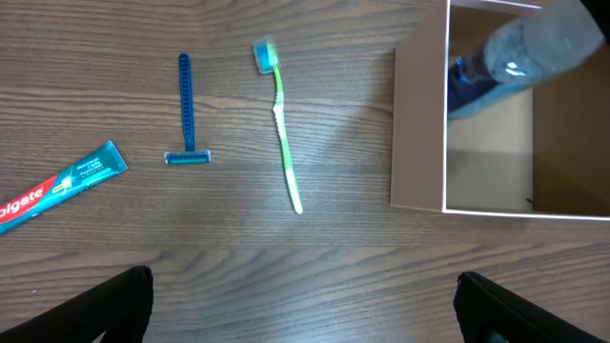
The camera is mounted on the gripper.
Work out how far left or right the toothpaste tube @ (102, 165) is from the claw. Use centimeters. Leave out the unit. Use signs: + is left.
+19.6

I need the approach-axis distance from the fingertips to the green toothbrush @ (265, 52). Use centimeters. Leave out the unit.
27.5

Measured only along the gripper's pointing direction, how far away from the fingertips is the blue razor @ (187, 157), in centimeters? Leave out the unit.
21.1

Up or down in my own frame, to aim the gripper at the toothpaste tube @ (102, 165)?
down

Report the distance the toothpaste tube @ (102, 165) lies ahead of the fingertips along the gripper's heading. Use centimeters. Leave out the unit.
19.7

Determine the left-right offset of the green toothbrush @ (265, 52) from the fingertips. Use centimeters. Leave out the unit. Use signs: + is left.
+4.2

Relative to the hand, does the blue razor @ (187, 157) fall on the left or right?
left

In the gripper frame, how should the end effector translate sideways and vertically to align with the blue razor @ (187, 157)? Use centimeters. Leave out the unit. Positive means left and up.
[+11.7, -5.0]

